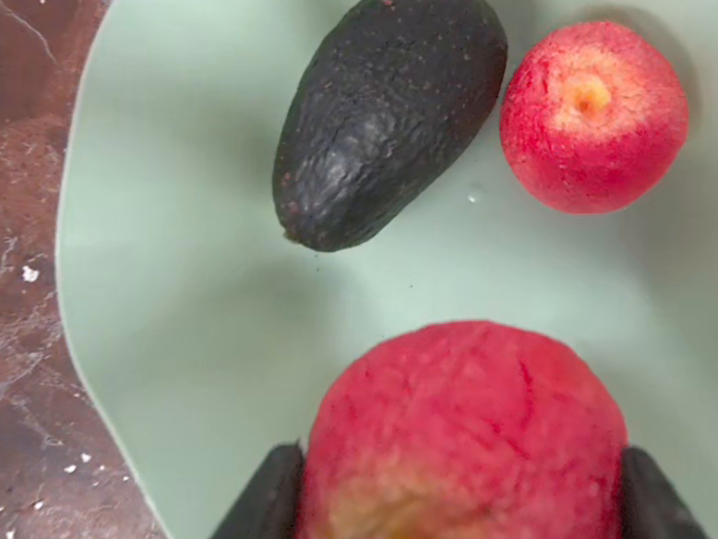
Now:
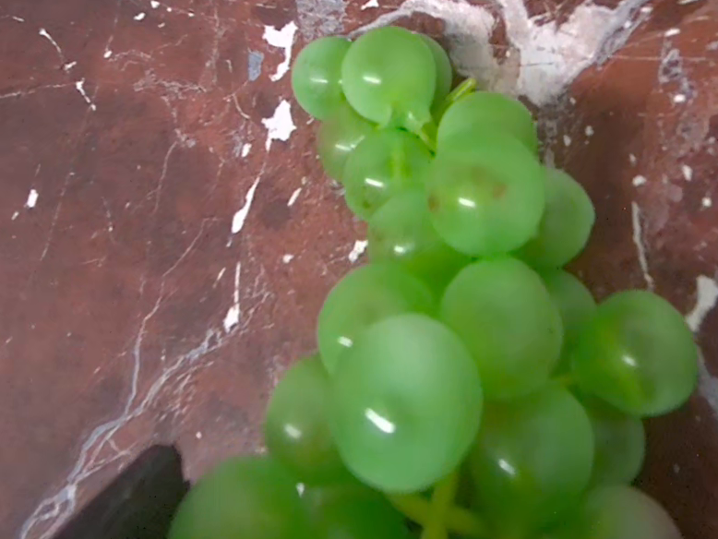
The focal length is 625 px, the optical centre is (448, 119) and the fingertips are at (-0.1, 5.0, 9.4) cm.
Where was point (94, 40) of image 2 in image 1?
[21, 485]
